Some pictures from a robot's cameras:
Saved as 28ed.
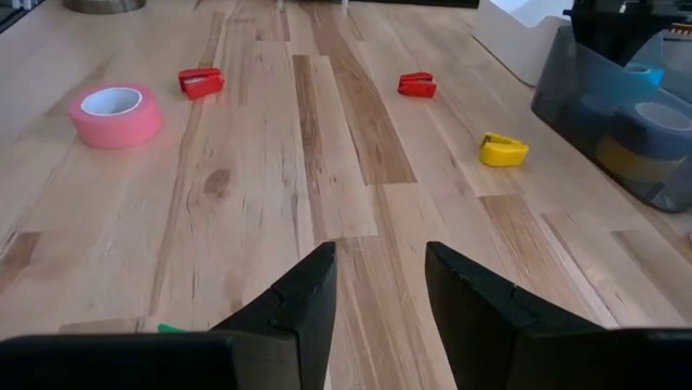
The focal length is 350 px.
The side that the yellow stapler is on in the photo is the right.
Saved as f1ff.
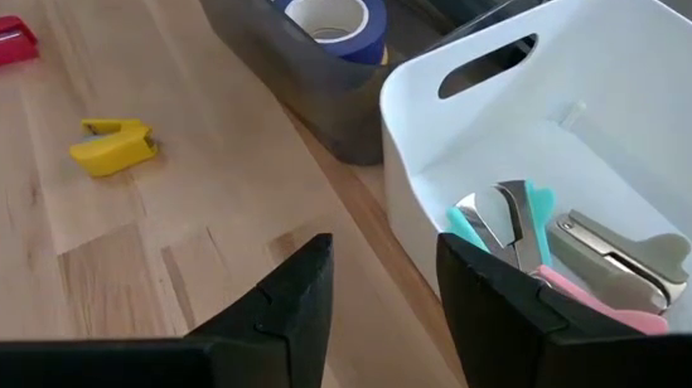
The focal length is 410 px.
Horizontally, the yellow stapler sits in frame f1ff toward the left.
